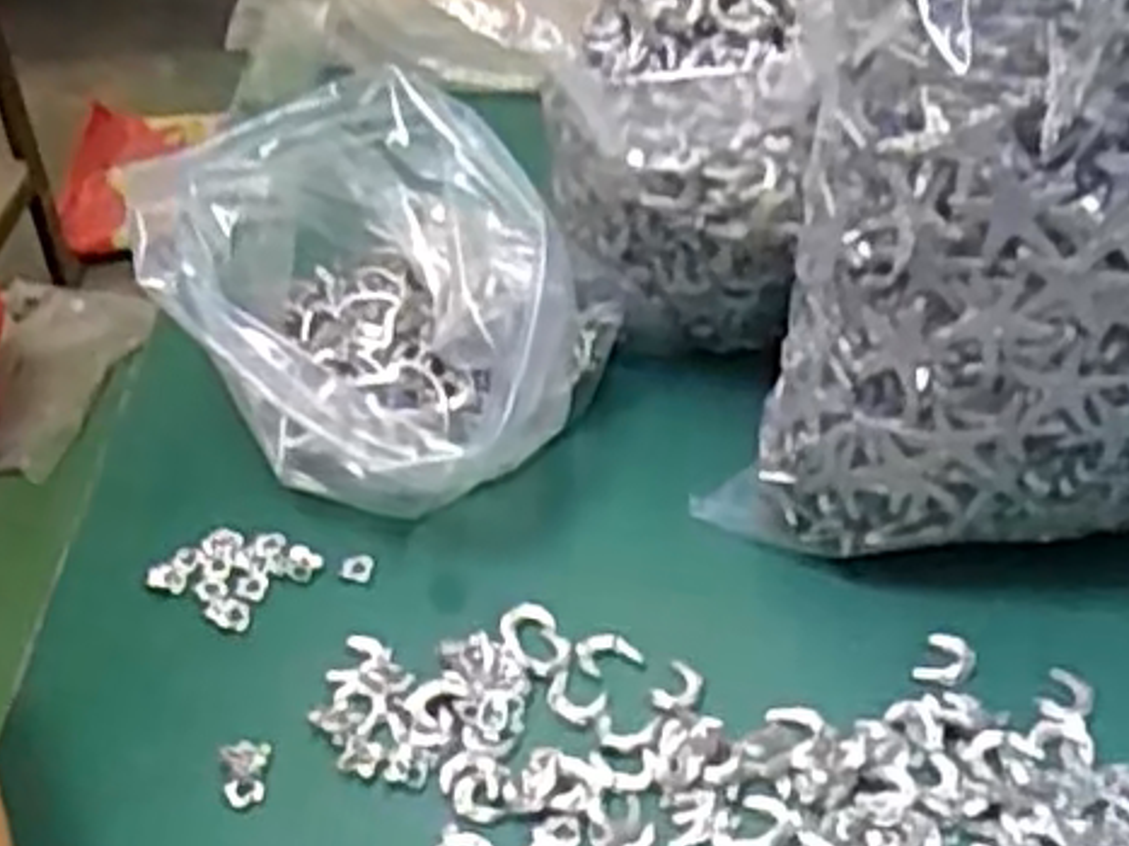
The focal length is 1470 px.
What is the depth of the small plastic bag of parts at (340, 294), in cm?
51.0
